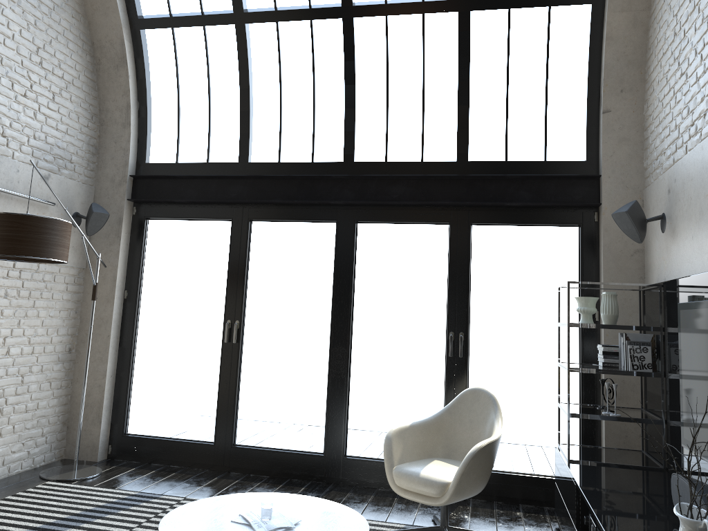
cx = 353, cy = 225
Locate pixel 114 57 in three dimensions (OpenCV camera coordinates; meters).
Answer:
(-2.28, -1.61, 5.83)

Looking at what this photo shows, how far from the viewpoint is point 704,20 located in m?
3.54

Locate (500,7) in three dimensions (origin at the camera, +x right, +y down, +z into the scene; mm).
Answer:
(1222, -1820, 5112)

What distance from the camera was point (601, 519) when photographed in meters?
2.76

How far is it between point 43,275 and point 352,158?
2.86 meters

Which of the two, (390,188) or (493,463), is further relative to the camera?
(390,188)

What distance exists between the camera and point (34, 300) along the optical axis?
515 cm

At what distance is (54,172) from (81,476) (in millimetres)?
2558

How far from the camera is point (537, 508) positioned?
15.6ft

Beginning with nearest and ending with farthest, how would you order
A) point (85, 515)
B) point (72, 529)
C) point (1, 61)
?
point (72, 529) < point (85, 515) < point (1, 61)

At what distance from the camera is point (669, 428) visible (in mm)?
3760

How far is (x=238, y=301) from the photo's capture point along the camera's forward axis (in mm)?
5567

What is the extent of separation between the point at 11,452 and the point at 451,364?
12.0ft

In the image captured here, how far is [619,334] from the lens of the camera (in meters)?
4.23

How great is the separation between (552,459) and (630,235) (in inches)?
129

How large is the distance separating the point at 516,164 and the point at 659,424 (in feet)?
7.49

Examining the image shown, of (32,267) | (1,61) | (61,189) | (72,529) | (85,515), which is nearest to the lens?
(72,529)

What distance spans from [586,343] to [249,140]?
136 inches

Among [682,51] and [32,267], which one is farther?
[32,267]

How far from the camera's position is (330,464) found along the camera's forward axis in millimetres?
5176

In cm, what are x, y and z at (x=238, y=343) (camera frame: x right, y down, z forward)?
(-104, 106, 551)

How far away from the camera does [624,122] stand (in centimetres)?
495

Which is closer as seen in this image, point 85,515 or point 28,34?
point 85,515
